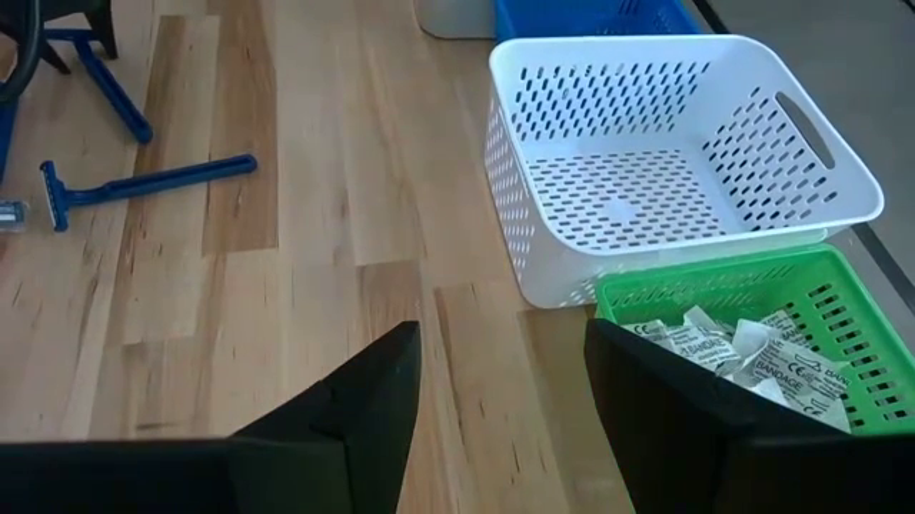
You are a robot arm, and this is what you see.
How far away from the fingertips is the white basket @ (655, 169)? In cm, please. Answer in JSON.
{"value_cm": 28.6}
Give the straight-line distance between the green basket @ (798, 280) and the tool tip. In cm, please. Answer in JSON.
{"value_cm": 24.9}
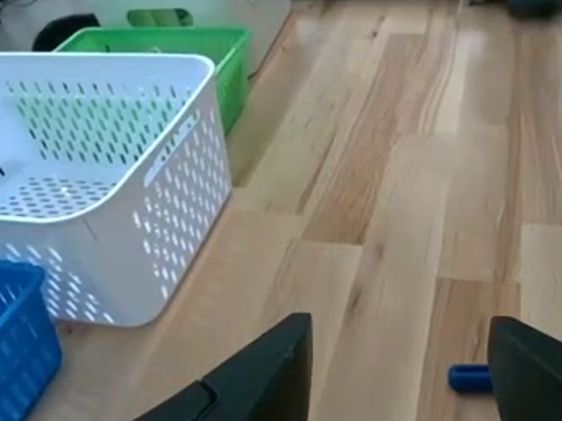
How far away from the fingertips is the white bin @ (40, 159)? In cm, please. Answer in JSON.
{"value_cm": 37.9}
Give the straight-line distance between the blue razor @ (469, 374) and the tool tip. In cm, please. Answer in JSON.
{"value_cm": 13.8}
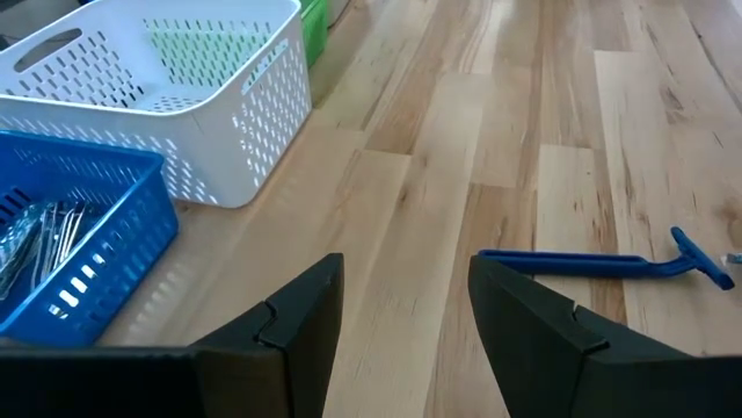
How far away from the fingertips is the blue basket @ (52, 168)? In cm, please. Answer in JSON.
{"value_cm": 27.7}
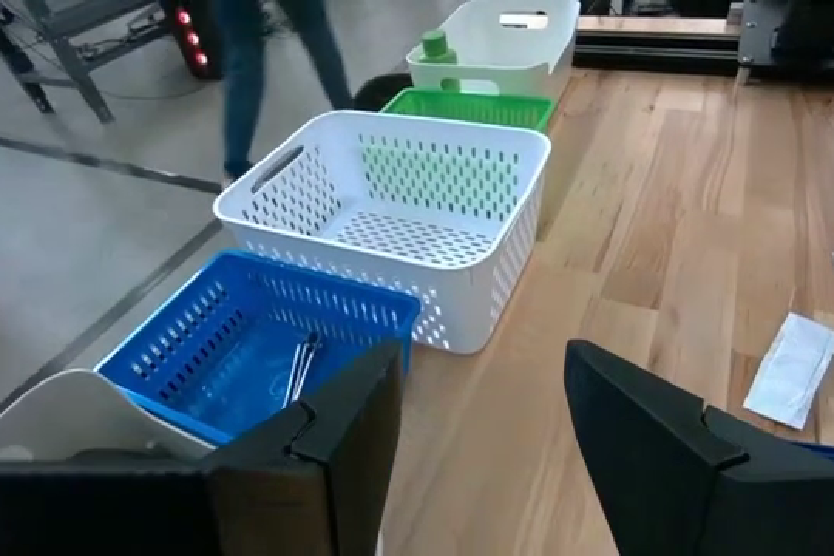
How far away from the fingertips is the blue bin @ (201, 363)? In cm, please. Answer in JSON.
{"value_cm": 27.3}
